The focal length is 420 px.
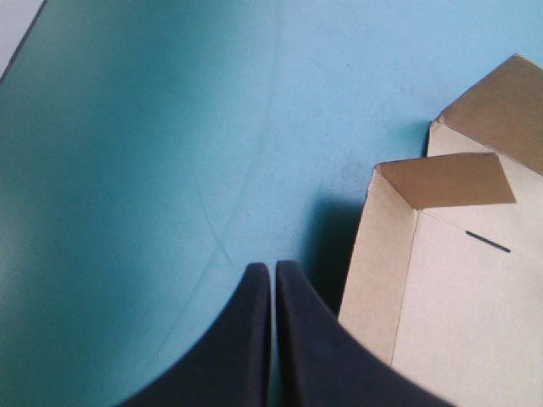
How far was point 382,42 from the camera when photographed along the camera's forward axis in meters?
0.448

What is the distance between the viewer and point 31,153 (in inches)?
12.12

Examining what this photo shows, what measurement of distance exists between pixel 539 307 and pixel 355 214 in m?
0.231

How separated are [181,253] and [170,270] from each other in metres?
0.015

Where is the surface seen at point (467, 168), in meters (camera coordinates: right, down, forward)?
(0.147, -0.010, 0.312)

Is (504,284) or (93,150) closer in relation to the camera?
(93,150)

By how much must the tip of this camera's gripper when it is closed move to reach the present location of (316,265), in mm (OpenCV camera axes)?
(41, 41, 245)

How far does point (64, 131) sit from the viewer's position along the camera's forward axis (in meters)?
0.319

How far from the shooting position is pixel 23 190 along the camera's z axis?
30.1cm

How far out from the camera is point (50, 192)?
306mm

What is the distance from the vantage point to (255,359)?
71 mm

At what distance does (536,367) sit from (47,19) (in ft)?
1.805

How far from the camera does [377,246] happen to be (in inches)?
14.18

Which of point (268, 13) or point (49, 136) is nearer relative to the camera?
point (49, 136)

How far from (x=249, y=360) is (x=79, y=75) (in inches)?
12.58

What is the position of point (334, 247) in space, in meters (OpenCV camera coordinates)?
(0.059, 0.058, 0.375)

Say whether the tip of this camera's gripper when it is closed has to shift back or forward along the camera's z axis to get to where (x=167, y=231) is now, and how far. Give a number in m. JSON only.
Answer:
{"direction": "forward", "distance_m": 0.209}

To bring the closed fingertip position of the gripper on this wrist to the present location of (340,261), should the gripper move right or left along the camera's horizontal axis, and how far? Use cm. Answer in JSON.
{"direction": "right", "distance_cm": 6.3}

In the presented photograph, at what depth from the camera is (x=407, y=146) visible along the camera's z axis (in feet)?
1.409

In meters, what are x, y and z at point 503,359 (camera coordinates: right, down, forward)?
(0.228, 0.173, 0.412)

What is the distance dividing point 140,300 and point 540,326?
1.312 feet

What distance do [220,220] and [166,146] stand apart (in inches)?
2.96

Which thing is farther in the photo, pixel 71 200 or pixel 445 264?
pixel 445 264

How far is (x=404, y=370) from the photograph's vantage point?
37.2cm

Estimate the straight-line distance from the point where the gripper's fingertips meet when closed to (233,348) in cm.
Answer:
4.6
